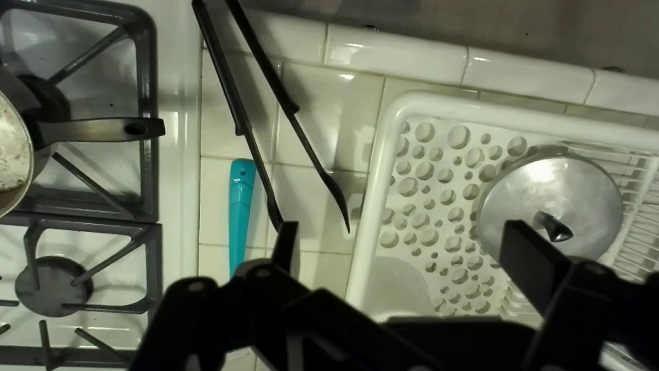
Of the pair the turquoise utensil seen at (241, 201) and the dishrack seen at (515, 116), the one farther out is the turquoise utensil.
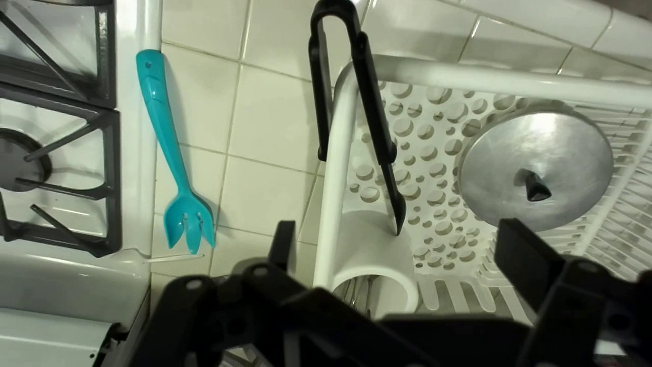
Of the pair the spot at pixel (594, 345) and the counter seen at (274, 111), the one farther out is the counter seen at (274, 111).
